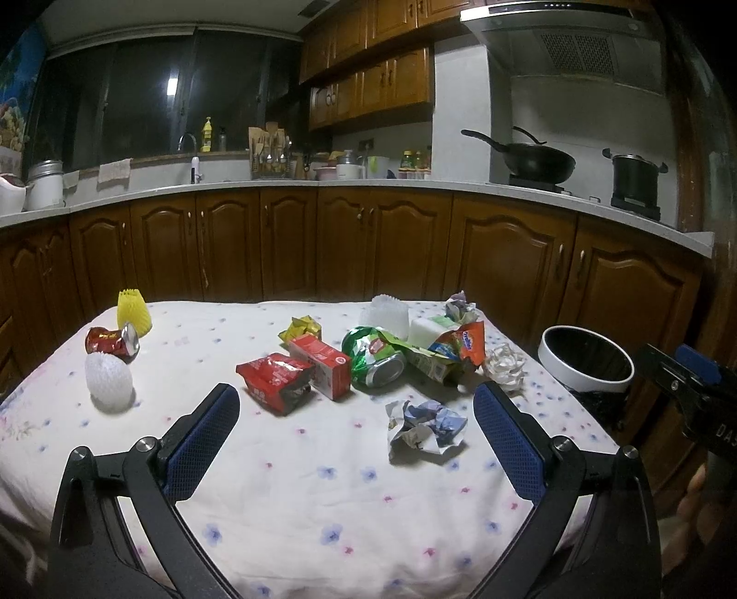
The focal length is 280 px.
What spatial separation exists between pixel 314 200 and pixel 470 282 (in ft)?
3.46

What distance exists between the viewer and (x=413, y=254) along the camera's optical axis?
3.747 feet

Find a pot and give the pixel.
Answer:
(636, 178)

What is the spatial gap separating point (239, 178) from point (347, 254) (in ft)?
3.22

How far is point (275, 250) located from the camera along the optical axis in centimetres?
154.4

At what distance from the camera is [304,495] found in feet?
0.64

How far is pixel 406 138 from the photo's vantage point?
164.9 centimetres

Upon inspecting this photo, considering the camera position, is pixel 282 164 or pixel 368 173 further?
pixel 282 164

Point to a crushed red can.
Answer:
(113, 341)

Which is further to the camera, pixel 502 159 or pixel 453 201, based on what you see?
pixel 502 159

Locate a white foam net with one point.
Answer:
(109, 381)

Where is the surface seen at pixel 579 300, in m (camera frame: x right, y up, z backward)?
(0.661, 0.009, -0.647)

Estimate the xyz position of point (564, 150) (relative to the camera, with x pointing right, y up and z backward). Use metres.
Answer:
(1.002, 0.729, -0.934)

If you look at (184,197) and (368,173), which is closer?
(184,197)

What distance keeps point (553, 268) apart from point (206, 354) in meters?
0.90

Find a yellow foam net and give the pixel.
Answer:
(134, 311)

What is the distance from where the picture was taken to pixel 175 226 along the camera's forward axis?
3.795ft

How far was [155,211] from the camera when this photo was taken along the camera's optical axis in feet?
3.50

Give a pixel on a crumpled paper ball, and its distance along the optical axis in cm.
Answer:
[426, 424], 24.0 cm

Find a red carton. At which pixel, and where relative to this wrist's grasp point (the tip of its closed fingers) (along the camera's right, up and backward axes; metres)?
[323, 364], offset (-0.036, -0.034, -0.184)

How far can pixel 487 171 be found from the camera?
42.04 inches

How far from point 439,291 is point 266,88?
2.08 meters

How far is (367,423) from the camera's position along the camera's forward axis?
28.4 centimetres
